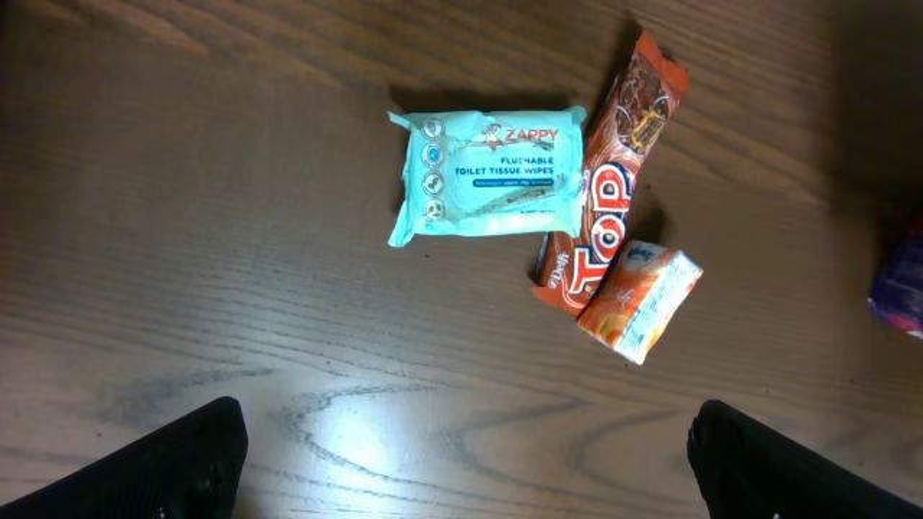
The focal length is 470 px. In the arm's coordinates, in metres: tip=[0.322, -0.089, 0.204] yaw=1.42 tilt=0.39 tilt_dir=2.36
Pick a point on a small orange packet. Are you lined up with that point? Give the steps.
Small orange packet: at (655, 274)
Where the gripper would land: (387, 265)
Error right in the picture ≈ 0.157 m
Error up in the picture ≈ -0.001 m
Picture right, in the arm's axes = (cos(yaw), sin(yaw)) = (cos(1.42), sin(1.42)) = (0.150, 0.989)
Picture up, in the arm's axes = (-sin(yaw), cos(yaw)) = (-0.989, 0.150)
Move = error right * picture right + error up * picture up = 0.157 * (0.150, 0.989) + (-0.001) * (-0.989, 0.150) = (0.025, 0.155) m
Goal = tip + move = (0.322, -0.089) + (0.025, 0.155) = (0.347, 0.066) m
Length of the move = sqrt(0.025^2 + 0.155^2) = 0.157 m
Lined up (within 0.02 m)? 0.157 >= 0.02, so no
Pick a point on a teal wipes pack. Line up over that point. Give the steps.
Teal wipes pack: at (492, 166)
Where the gripper would land: (387, 265)
Error right in the picture ≈ 0.059 m
Error up in the picture ≈ 0.063 m
Picture right, in the arm's axes = (cos(yaw), sin(yaw)) = (cos(1.42), sin(1.42)) = (0.150, 0.989)
Picture up, in the arm's axes = (-sin(yaw), cos(yaw)) = (-0.989, 0.150)
Move = error right * picture right + error up * picture up = 0.059 * (0.150, 0.989) + 0.063 * (-0.989, 0.150) = (-0.053, 0.068) m
Goal = tip + move = (0.322, -0.089) + (-0.053, 0.068) = (0.269, -0.021) m
Length of the move = sqrt((-0.053)^2 + 0.068^2) = 0.086 m
Lined up before the move (within 0.02 m)? 0.086 >= 0.02, so no
